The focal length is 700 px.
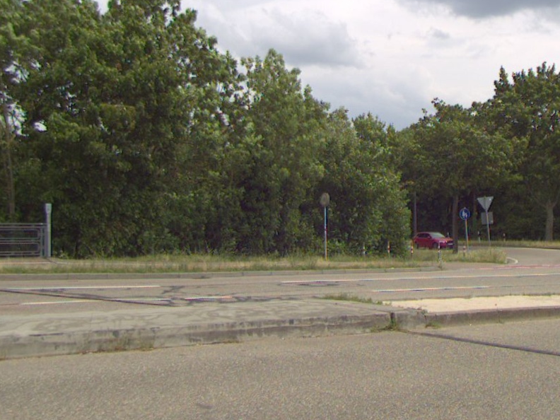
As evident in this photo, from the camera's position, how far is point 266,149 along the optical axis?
2595cm

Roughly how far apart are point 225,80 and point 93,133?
827 centimetres

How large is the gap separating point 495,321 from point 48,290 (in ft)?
27.7

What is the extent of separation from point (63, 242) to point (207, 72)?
7890 mm

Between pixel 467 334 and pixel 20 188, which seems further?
pixel 20 188

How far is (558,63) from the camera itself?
5619cm

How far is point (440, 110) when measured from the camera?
46156 millimetres

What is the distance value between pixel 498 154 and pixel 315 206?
16367 millimetres

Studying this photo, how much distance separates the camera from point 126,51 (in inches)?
899

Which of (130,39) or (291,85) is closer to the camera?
(130,39)

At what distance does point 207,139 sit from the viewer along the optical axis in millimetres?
24407

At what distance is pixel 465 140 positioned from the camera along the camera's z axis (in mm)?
43002

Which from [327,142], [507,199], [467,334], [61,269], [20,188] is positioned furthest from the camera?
[507,199]

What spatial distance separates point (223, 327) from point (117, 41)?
17077mm

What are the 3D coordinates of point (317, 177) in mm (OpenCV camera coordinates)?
(1779, -1463, 32393)

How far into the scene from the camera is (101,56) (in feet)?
73.4

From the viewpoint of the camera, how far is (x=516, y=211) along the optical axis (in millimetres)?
72033

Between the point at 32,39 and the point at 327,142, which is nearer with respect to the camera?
the point at 32,39

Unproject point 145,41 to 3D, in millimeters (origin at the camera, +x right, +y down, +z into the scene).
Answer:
(-4425, -5368, 23345)

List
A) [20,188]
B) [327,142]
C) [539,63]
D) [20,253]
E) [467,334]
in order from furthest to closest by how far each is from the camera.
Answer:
1. [539,63]
2. [327,142]
3. [20,188]
4. [20,253]
5. [467,334]

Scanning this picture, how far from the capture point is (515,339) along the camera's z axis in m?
7.69

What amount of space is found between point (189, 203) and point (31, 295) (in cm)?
1359

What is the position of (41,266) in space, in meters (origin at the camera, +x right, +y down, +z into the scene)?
(-6.19, 1.41, 18.65)
